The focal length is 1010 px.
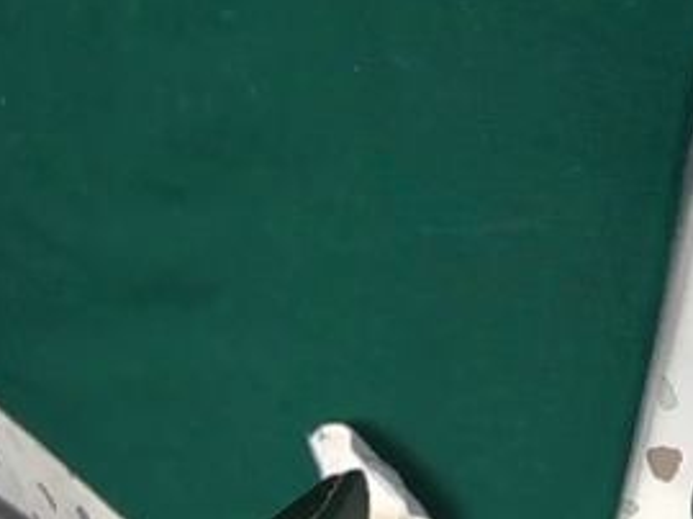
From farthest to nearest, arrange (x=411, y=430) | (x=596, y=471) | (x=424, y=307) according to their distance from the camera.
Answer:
(x=411, y=430)
(x=424, y=307)
(x=596, y=471)

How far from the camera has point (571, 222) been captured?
0.21 meters

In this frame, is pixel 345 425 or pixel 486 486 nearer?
pixel 486 486

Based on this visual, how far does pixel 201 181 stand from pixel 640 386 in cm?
15.7

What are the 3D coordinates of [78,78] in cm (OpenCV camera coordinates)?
(-8.3, -5.6, 35.0)

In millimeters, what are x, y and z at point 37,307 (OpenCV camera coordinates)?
(-128, 22, 457)

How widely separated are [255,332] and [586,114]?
15.9cm

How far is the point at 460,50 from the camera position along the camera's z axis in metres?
0.22

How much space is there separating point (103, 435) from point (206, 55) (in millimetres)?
228

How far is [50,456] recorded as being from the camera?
0.54 metres

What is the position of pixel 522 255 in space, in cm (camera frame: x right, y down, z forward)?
(3.9, -0.1, 22.5)

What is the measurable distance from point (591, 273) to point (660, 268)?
0.02m

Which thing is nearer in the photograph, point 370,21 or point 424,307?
point 370,21

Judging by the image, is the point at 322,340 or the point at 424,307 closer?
the point at 424,307

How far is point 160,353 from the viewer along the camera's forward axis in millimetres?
386

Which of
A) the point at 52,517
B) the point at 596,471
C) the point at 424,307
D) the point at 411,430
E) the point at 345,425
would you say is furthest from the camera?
the point at 52,517

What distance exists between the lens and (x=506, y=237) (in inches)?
8.93

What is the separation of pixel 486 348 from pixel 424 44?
0.07 m

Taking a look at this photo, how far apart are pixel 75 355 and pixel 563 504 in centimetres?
26.3

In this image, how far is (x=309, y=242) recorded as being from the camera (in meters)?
0.29

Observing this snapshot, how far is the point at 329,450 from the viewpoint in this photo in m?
0.31

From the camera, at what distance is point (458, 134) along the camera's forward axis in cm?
22.7

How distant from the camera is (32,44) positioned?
1.201 feet
